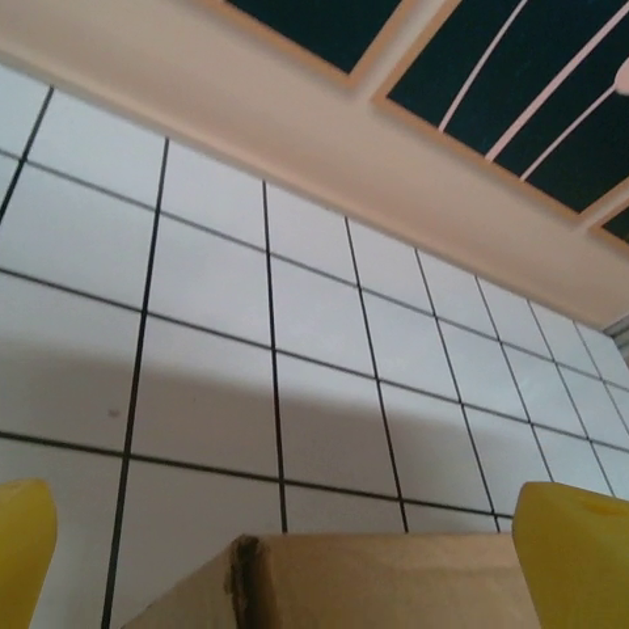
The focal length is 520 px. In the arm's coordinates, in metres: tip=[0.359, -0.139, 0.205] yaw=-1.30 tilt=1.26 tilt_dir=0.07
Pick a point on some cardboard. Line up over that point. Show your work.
Cardboard: pixel (347, 582)
Where the gripper would land: below the picture
Error right in the picture ≈ 0.033 m
Error up in the picture ≈ -0.002 m
Picture right, in the arm's axes = (cos(yaw), sin(yaw)) = (cos(-1.30), sin(-1.30)) = (0.267, -0.964)
Picture up, in the arm's axes = (-sin(yaw), cos(yaw)) = (0.964, 0.267)
Move = error right × picture right + error up × picture up = 0.033 × (0.267, -0.964) + (-0.002) × (0.964, 0.267) = (0.007, -0.032) m
New position = tip + move = (0.359, -0.139) + (0.007, -0.032) = (0.366, -0.171) m
Length of the move = √(0.007² + (-0.032)²) = 0.033 m
Already lined up (within 0.02 m)? 0.033 ≥ 0.02, so no
